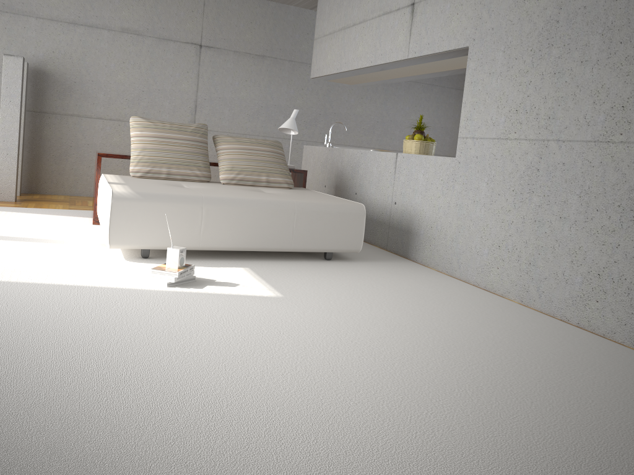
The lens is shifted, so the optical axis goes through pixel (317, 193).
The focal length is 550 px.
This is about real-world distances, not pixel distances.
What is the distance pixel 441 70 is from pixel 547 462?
4802 millimetres

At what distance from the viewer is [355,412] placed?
2038mm

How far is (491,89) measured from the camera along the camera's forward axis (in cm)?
437

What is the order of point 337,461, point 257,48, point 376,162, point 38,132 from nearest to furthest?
point 337,461 → point 376,162 → point 38,132 → point 257,48

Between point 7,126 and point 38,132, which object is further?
point 38,132

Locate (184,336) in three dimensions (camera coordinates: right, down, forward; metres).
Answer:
(-0.64, 0.69, 2.64)

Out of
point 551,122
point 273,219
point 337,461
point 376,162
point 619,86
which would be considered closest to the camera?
point 337,461

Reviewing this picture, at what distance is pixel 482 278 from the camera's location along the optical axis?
4.34m

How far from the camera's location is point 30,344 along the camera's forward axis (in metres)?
2.35

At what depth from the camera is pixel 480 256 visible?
4371 mm

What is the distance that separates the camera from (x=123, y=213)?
4.01m

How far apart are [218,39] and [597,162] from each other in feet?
19.7

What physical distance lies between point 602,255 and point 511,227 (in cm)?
78

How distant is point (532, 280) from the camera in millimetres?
3873

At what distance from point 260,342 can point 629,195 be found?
2314 millimetres

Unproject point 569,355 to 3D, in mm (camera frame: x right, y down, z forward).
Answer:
(1345, 866, 2918)

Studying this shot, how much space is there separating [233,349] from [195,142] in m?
3.40

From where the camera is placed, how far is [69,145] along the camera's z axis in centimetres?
744

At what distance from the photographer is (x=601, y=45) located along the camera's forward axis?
3.47 metres

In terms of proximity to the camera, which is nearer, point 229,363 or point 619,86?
point 229,363

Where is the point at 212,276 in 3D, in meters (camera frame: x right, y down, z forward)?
(-0.74, 0.58, 3.84)

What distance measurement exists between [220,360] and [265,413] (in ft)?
1.62

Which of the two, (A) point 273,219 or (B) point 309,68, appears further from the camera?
(B) point 309,68
